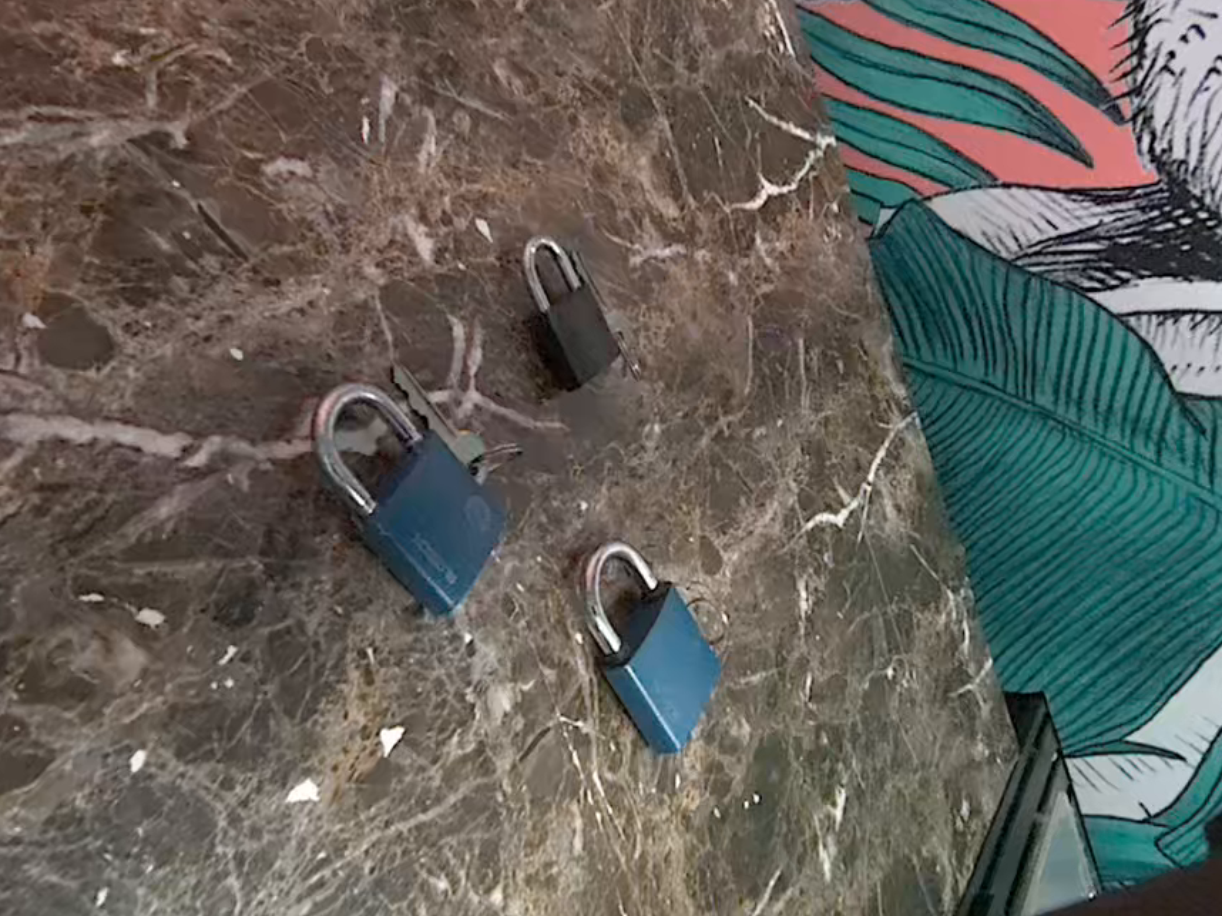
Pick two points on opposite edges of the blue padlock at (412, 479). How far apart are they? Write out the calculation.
Real span: about 3.4 cm
Opposite edges: (362, 530), (446, 446)
Span in pixels = sqrt((446 - 362)^2 + (530 - 446)^2) = 119 px
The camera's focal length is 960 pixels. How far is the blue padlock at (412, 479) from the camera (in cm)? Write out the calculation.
Distance from the camera = focal length * real span / span in pixels = 960 * 3.4 / 119 = 27.4 cm
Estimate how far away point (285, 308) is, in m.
0.26
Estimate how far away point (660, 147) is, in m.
0.44
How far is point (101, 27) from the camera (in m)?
0.23
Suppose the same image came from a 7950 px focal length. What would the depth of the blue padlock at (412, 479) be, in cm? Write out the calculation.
Distance from the camera = focal length * real span / span in pixels = 7950 * 3.4 / 119 = 227.1 cm
